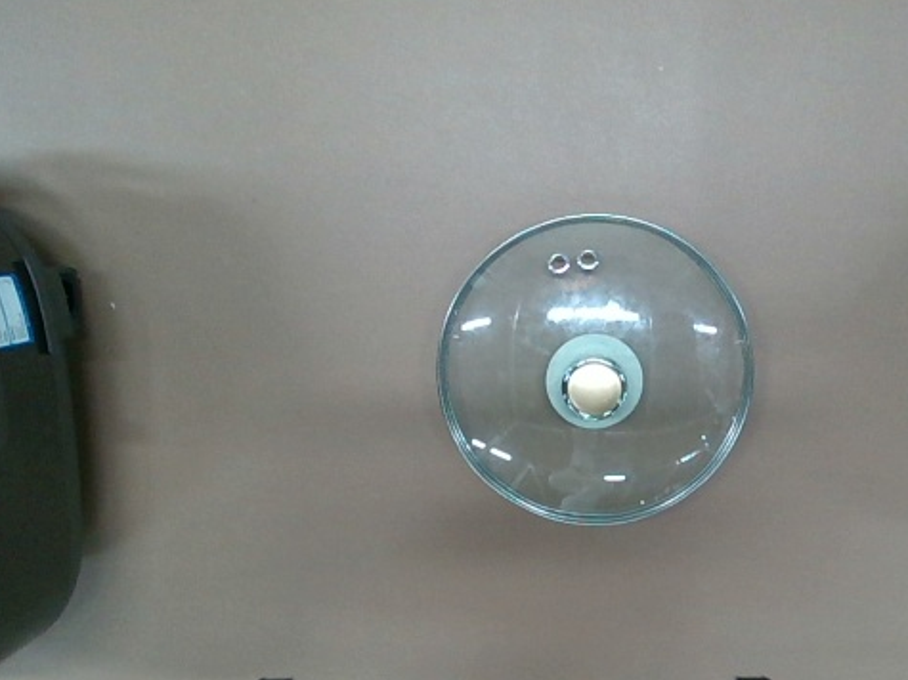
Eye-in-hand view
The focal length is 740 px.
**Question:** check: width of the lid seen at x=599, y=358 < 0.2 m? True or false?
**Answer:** False.

